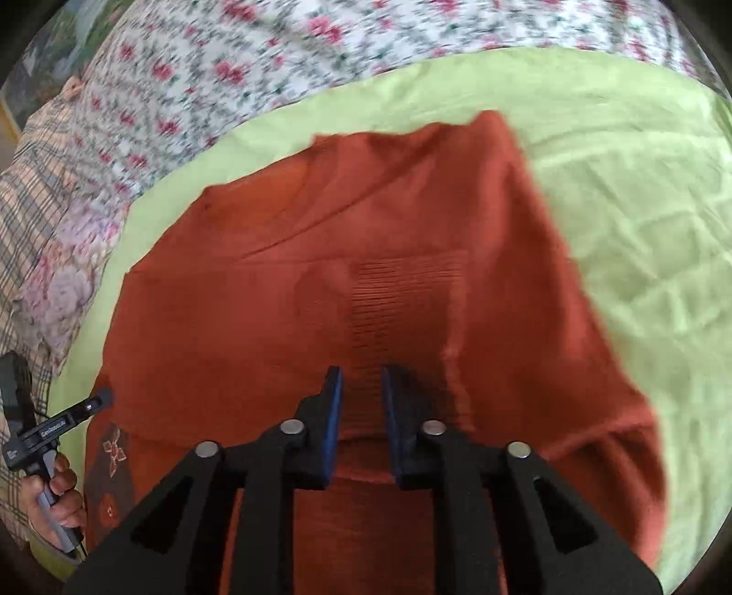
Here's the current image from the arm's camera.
When the point at (438, 483) and the point at (415, 283) are compared by camera distance, the farther is the point at (415, 283).
The distance from the camera to the point at (485, 419) is 9.6 cm.
From the lens, the point at (438, 101) is about 21.4 cm away.
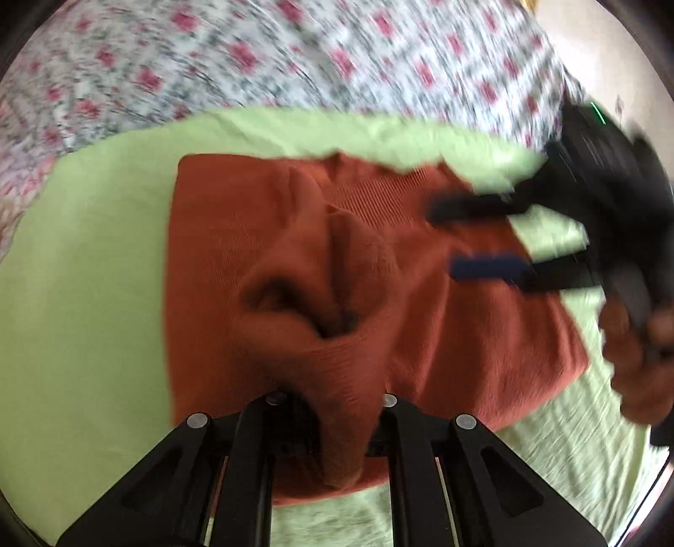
When the point at (371, 152) and the point at (150, 427) are compared by camera distance, the farther is the point at (371, 152).
The distance from the camera to the point at (459, 117) is 35.4 cm.
From the lens, the point at (466, 317) is about 18.2 cm away.
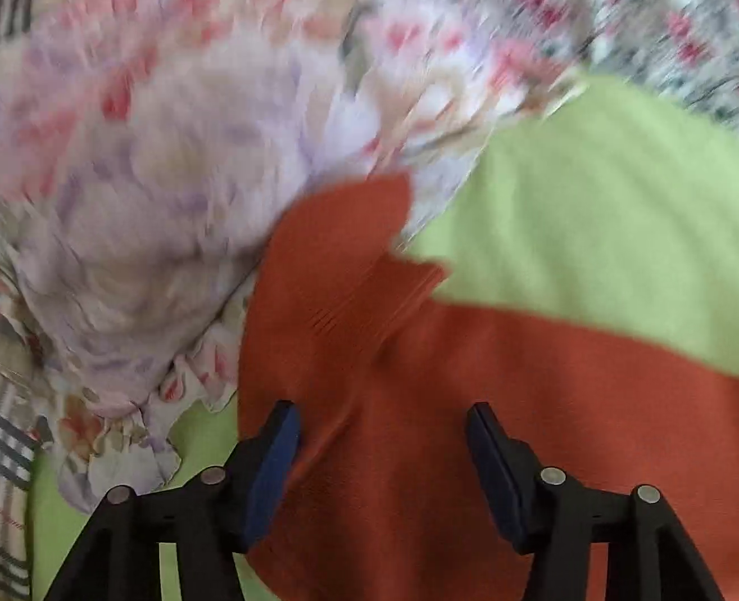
When the point at (575, 423) and the point at (159, 428) are compared by camera distance, the farther is the point at (159, 428).
The distance from the camera to the point at (565, 324) is 13.0 cm.
From the lens, the point at (476, 36) is about 20.7 cm away.
